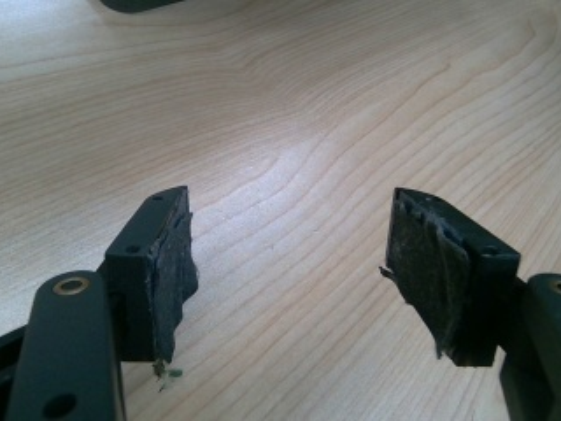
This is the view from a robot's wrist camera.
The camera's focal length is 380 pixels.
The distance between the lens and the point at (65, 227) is twelve centimetres.
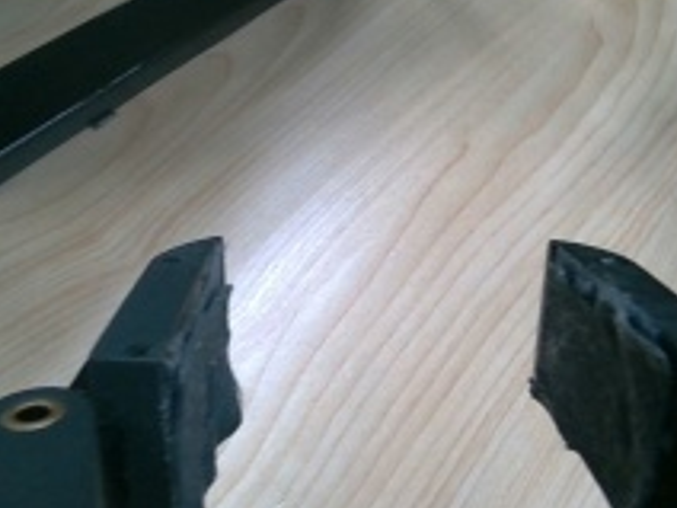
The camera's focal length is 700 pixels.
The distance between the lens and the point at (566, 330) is ten centimetres.
